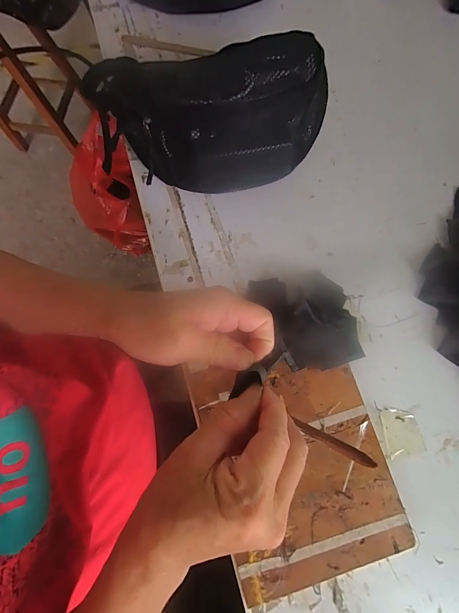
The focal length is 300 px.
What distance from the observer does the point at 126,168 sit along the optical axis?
114.8 cm

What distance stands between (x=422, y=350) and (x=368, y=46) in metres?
0.49

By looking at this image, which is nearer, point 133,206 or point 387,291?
point 387,291

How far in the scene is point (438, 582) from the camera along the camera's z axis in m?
0.30

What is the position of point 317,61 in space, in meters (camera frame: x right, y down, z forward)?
(0.102, -0.280, 0.332)

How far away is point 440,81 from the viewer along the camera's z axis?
17.23 inches

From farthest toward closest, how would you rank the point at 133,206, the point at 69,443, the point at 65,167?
the point at 65,167
the point at 133,206
the point at 69,443

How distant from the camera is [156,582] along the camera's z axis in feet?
0.55

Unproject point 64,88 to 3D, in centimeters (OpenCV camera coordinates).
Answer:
(-71.8, -96.4, 137.2)

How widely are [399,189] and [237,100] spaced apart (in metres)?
0.26

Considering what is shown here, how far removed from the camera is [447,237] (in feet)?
1.24

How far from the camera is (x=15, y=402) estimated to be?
22.0 centimetres

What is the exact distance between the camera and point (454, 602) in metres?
0.29

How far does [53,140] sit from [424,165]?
1.57 meters

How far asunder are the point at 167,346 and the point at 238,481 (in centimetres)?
8.3

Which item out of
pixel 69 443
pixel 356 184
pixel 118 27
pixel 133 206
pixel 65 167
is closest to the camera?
pixel 69 443

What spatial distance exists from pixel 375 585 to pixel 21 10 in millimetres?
1464

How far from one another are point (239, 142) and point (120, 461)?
372 mm

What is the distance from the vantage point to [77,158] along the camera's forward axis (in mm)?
1174

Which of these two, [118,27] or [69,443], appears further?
[118,27]

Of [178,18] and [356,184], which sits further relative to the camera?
[178,18]

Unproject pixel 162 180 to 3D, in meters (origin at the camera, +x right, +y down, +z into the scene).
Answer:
(-0.088, -0.172, 0.416)

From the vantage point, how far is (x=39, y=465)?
0.772 ft
